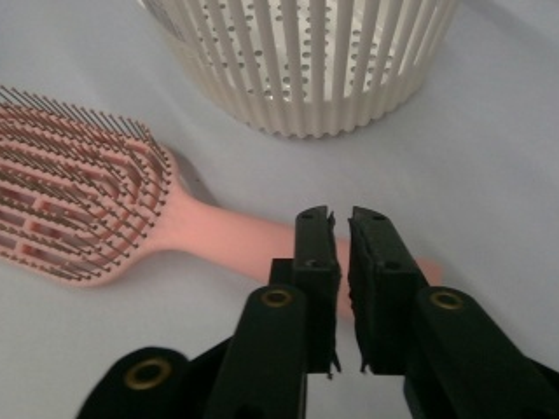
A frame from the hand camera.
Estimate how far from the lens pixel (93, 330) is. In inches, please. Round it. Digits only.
6

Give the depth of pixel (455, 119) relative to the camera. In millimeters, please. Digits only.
177

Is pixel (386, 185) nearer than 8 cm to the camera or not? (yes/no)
No

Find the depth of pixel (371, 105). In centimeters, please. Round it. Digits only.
16

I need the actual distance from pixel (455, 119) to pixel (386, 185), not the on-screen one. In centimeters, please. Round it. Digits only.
5

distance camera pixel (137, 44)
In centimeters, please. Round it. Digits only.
22

